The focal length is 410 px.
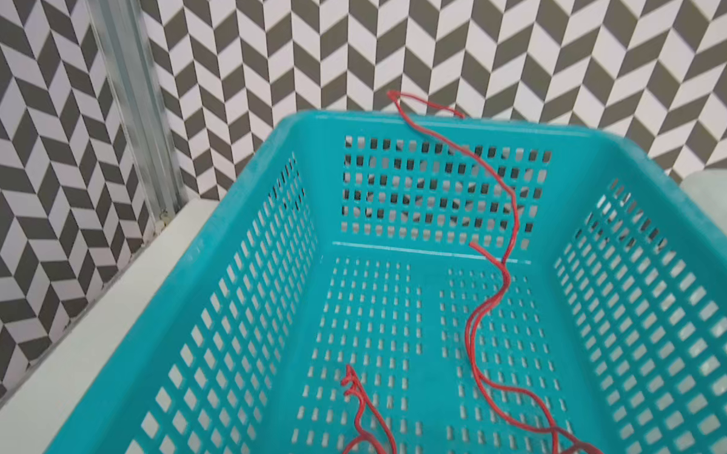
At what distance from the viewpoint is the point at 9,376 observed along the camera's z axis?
321mm

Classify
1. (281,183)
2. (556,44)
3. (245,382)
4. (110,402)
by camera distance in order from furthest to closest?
(556,44) → (281,183) → (245,382) → (110,402)

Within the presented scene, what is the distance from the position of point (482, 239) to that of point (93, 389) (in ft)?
1.106

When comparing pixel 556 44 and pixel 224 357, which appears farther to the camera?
pixel 556 44

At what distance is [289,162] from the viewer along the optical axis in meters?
0.335

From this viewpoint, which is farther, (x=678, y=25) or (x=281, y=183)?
(x=678, y=25)

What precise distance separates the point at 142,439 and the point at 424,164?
0.300 m

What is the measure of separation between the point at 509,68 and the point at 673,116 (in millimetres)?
154

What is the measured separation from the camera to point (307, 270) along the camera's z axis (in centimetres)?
35.3

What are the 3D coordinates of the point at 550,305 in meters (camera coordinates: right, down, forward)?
(0.153, 0.063, 0.347)

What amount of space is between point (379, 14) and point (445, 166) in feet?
0.492

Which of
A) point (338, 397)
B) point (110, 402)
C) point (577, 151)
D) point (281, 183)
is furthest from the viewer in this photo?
point (577, 151)

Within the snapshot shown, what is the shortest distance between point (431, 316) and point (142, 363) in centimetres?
23.5

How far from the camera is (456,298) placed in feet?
1.151

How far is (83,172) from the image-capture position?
16.10 inches

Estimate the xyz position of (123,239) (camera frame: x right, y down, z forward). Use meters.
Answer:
(-0.292, 0.017, 0.477)

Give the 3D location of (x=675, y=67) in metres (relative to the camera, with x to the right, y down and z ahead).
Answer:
(0.268, -0.126, 0.401)

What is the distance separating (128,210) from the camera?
1.594 ft

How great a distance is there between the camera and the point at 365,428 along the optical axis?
0.245 m

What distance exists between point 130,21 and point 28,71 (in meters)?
0.124

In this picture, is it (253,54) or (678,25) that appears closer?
(678,25)

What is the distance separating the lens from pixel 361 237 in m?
0.406

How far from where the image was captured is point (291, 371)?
0.905ft
